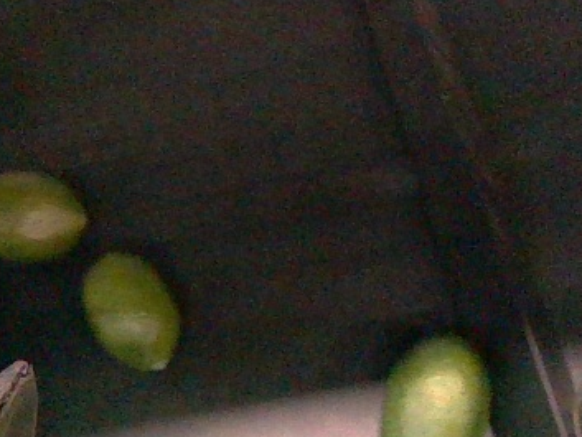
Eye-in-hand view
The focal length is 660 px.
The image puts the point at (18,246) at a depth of 45.3cm.
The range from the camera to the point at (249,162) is 54.1cm.
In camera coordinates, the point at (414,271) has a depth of 48.1cm.
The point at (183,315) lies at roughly 47.8cm from the camera.
